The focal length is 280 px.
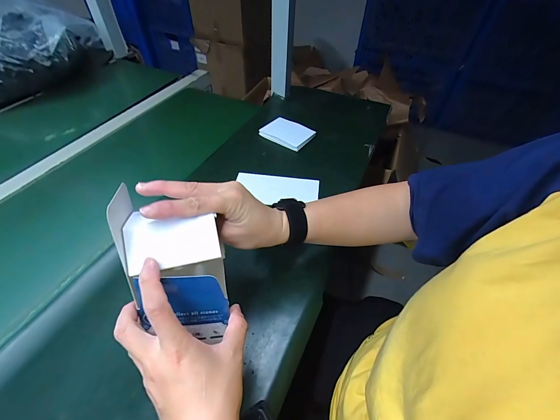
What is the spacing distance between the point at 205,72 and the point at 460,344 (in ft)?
2.799

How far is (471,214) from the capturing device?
266 millimetres

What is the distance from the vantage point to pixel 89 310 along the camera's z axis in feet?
1.211

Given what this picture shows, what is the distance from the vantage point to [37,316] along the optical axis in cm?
35.1

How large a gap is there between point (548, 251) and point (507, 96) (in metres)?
1.934

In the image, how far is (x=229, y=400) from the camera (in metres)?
0.206

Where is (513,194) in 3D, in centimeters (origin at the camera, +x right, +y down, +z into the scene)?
(19.2, -1.3, 22.9)

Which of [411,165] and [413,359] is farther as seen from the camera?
[411,165]

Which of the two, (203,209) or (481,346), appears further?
(203,209)

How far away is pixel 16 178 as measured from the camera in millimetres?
511

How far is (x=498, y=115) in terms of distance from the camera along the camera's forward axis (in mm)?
1623

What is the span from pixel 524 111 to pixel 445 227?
6.142 ft

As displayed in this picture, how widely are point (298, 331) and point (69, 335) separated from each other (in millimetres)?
289

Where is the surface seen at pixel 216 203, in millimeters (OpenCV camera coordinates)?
(-57, -6, 253)

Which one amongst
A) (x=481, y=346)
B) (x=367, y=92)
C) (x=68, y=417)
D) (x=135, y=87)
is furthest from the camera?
(x=367, y=92)

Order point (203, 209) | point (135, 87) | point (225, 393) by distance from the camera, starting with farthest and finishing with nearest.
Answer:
point (135, 87) → point (203, 209) → point (225, 393)

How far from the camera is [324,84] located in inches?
46.13

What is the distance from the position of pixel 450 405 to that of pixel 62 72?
0.934 m

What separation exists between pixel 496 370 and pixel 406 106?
99.9 centimetres

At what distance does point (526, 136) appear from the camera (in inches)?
64.15

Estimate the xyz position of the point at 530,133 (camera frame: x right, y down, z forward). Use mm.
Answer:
(1450, -446, 1612)

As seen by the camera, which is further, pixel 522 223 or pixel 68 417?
pixel 68 417

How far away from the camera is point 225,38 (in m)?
1.629
